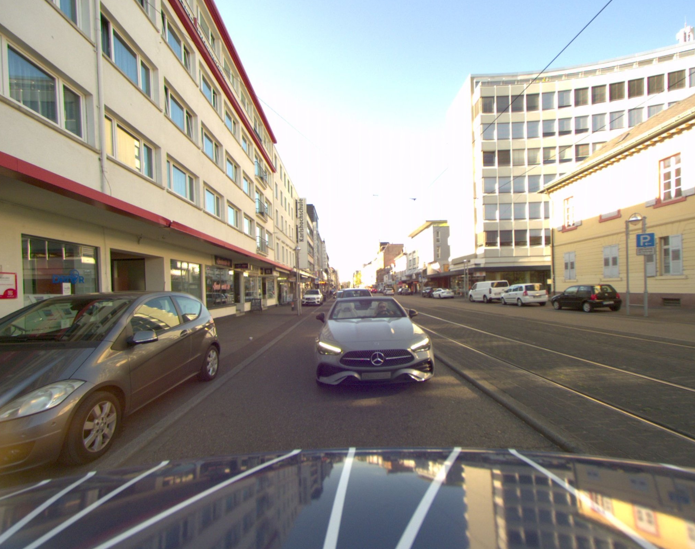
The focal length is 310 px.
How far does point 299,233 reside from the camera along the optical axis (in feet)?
146

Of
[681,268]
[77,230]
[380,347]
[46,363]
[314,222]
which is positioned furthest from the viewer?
[314,222]

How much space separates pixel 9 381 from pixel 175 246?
383 inches

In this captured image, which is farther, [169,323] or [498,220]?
[498,220]

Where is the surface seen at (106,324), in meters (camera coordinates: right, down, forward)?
(-3.54, 0.75, 4.61)

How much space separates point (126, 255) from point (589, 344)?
1311cm

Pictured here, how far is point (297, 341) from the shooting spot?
10479 millimetres

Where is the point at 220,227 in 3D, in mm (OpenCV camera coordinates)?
(-6662, -2437, 16669)

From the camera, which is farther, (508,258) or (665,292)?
(508,258)

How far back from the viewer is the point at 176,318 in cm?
475

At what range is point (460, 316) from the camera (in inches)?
631

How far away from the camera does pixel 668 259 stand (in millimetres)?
15966

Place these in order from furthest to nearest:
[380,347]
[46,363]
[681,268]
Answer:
1. [681,268]
2. [380,347]
3. [46,363]

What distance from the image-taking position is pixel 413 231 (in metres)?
74.4

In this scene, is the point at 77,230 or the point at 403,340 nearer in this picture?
the point at 403,340

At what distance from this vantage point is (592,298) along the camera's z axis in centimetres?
1546

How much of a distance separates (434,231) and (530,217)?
70.0 feet

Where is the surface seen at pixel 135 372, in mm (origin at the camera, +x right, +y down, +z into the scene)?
(-2356, 1097, 3458)

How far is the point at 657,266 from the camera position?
16.2 metres

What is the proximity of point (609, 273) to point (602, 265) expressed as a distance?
2.62 feet

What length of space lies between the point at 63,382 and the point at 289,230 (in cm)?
3614

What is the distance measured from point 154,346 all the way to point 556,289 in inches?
1084

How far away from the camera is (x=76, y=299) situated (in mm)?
8303
